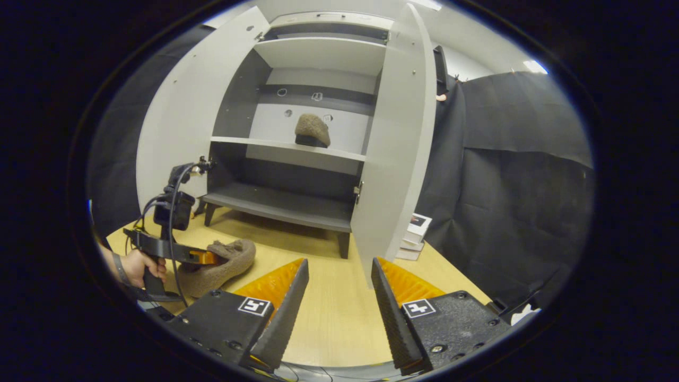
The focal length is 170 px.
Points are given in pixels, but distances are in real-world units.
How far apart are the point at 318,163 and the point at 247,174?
1.040 feet

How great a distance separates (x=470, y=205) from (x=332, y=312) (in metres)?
1.078

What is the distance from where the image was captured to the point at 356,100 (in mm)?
598

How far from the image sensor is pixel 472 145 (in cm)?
82.4

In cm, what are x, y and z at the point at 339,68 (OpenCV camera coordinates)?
(-0.5, -62.3, 53.6)

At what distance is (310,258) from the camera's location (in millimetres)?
417

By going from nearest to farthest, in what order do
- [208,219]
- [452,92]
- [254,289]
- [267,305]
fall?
[267,305] → [254,289] → [208,219] → [452,92]

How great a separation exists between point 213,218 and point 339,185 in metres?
0.510

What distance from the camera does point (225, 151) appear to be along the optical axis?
0.470 m

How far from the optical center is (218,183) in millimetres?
469

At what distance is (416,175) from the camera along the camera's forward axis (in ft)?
0.548

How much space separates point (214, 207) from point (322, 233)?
0.379 meters

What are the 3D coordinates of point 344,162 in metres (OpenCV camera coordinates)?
(0.014, -0.146, 0.649)

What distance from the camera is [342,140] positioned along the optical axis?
0.643 m

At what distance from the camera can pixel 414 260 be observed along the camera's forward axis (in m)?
0.508

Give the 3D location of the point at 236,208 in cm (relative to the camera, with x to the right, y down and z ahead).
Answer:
(-27.4, 4.1, 38.9)

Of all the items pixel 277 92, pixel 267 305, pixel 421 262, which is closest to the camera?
pixel 267 305

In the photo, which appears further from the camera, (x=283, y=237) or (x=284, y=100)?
(x=284, y=100)

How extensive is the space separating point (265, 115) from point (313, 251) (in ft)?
2.112

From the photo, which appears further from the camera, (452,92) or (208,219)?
(452,92)

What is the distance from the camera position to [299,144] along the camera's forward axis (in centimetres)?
37.8

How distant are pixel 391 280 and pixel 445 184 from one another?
1096 millimetres

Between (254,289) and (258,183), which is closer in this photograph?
(254,289)
